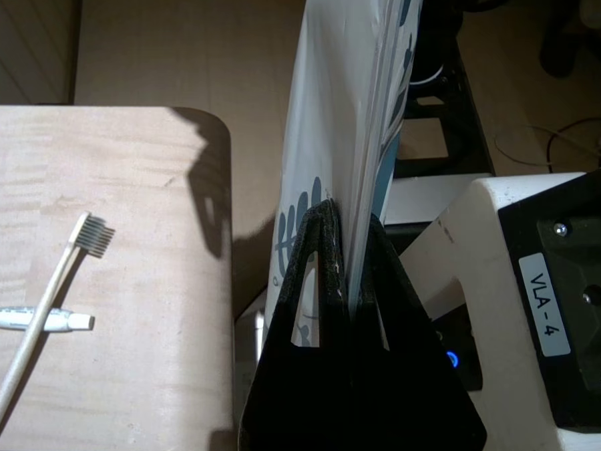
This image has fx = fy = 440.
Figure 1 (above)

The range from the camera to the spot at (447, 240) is 24.9 centimeters.
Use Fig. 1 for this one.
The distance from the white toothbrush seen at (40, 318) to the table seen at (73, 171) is 11.1 centimeters.
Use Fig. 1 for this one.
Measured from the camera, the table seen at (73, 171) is 31.8 centimeters away.
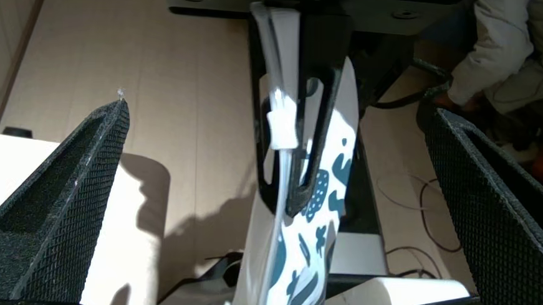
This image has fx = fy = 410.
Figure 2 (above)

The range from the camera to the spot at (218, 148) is 127.3 centimeters.
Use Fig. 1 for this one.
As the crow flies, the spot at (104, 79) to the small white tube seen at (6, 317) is 111.4 centimeters.
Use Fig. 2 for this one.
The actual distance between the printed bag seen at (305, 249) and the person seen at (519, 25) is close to 134.8 centimeters.
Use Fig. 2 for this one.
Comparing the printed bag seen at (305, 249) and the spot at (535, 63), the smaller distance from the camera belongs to the printed bag seen at (305, 249).
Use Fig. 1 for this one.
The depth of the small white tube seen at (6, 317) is 26.1 centimeters.
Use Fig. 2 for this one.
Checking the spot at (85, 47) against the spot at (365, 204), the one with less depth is the spot at (365, 204).
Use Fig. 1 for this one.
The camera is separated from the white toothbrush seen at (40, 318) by 26.3 centimeters.
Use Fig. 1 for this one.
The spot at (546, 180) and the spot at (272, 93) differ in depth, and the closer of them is the spot at (546, 180).
